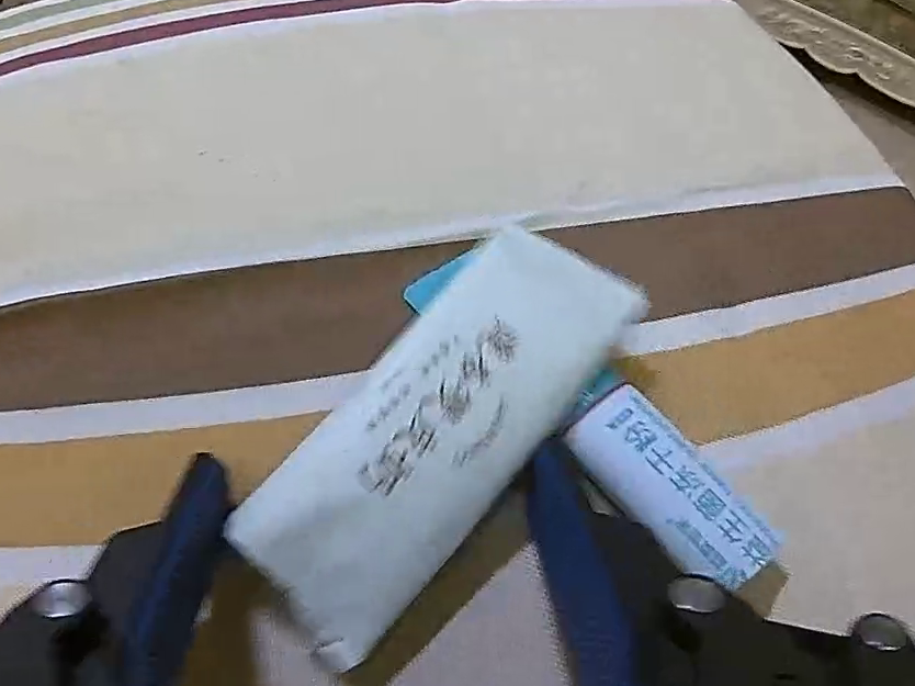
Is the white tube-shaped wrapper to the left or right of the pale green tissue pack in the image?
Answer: right
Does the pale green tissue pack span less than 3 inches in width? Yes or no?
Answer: Yes.
